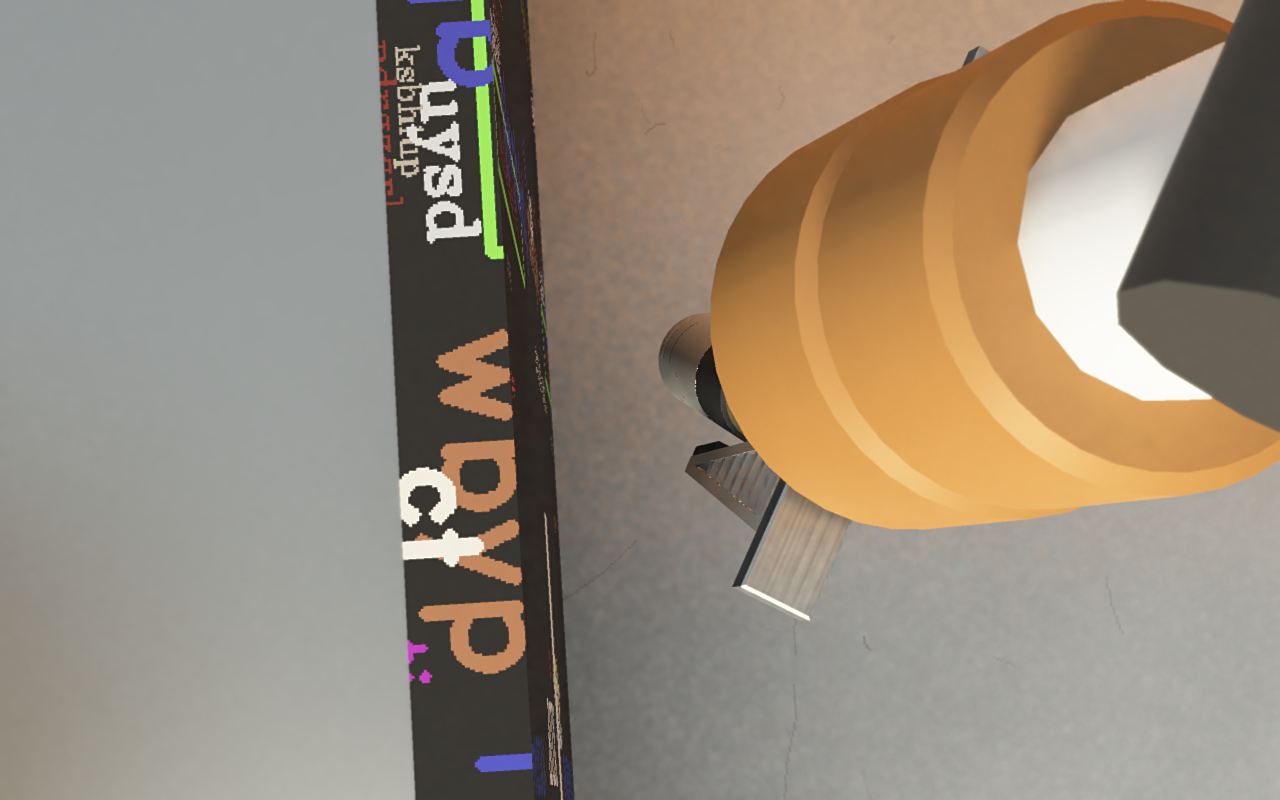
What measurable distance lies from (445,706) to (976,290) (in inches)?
5.42

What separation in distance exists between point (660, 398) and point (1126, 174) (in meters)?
0.40

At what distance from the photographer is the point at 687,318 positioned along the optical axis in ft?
1.83

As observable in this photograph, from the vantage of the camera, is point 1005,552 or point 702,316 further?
point 1005,552

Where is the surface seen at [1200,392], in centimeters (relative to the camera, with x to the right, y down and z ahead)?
(7.3, -0.1, 33.1)

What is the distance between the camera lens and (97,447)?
1.60 metres

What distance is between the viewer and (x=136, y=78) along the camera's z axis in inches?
64.37

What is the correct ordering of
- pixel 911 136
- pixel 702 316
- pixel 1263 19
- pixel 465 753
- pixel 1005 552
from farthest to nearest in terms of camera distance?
pixel 1005 552
pixel 702 316
pixel 465 753
pixel 911 136
pixel 1263 19

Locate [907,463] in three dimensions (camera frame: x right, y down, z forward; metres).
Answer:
(0.040, 0.010, 0.379)

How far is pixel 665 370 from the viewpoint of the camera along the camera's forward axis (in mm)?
553

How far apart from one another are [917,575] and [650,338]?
0.325ft

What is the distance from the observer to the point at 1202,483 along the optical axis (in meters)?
0.34

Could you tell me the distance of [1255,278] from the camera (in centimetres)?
25.2

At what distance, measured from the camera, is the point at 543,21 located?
0.72 metres

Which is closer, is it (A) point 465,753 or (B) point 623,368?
(A) point 465,753

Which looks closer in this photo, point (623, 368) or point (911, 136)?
point (911, 136)

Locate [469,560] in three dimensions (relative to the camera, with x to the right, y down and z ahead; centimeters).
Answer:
(-2.9, 2.7, 43.2)

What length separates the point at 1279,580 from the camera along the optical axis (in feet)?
2.28

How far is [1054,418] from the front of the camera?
33.7cm

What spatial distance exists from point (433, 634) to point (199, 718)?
1175 mm

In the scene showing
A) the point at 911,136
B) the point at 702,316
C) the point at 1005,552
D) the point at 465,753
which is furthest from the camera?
the point at 1005,552

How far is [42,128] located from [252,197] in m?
0.14

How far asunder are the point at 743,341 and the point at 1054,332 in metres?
0.08
